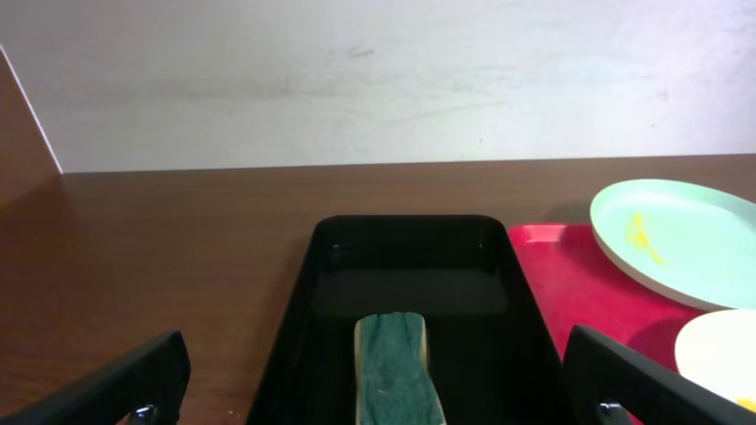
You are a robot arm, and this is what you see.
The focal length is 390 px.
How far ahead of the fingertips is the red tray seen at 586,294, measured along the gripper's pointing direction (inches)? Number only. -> 8.2
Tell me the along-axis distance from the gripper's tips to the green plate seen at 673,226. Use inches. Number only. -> 11.5
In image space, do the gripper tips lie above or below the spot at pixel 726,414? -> above
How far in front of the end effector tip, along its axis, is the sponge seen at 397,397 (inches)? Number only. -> 3.5
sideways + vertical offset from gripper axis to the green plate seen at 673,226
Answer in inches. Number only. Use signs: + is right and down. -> (12.5, 4.7)
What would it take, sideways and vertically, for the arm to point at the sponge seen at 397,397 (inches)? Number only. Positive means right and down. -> (0.5, 5.1)
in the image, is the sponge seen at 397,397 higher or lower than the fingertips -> lower
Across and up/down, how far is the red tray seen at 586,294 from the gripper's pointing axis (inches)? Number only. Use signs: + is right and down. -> (7.4, 5.7)
